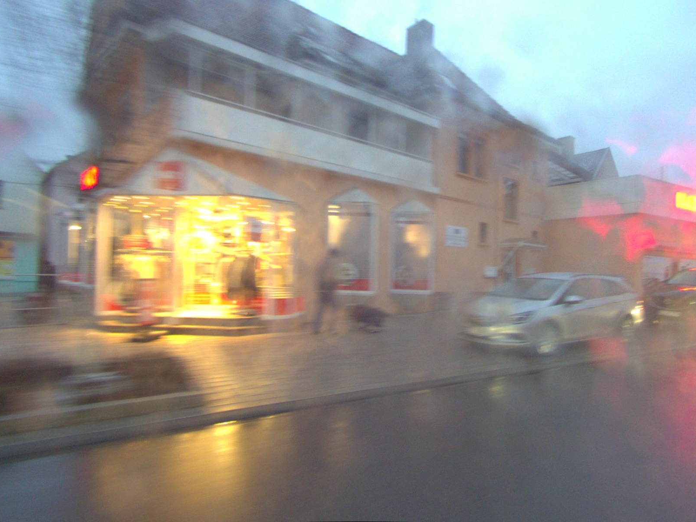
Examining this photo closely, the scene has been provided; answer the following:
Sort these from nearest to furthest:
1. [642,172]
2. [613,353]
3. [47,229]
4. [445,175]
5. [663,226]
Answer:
[613,353] < [445,175] < [642,172] < [663,226] < [47,229]

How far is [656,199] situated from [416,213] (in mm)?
11188

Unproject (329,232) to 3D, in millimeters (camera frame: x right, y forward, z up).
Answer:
(-482, 11652, 726)

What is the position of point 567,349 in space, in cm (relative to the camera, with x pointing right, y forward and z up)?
(417, 799, -161)

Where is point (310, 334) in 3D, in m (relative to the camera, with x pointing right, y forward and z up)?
(-0.80, 9.28, -1.52)

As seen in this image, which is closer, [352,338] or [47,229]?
[352,338]

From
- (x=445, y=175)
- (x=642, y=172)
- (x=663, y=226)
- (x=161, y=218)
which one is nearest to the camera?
(x=161, y=218)

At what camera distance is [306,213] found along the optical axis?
11320 mm

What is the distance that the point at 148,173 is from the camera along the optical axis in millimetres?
9160

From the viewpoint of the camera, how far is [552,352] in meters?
7.65

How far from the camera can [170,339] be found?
8.53 m

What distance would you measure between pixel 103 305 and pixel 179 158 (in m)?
3.82

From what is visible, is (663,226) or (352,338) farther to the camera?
(663,226)

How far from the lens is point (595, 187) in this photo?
1733 centimetres

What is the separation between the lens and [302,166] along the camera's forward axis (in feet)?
36.7

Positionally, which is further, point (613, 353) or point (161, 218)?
point (161, 218)

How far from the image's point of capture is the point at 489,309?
7808 millimetres

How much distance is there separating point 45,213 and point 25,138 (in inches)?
1042

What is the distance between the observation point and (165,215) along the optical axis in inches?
437

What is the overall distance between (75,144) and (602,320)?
9.25 m

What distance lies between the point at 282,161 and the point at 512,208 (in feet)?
37.0

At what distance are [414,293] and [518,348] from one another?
224 inches

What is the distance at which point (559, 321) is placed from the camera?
7.80m
